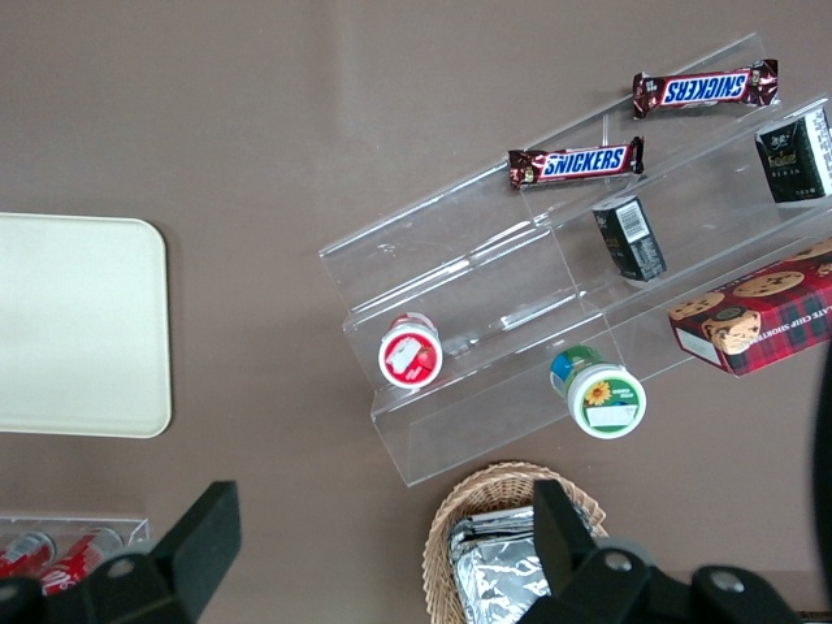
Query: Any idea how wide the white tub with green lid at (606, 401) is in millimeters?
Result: Around 47 mm
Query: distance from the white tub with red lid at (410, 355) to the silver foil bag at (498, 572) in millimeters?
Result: Around 266 mm
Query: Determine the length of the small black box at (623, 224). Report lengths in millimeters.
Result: Around 79 mm
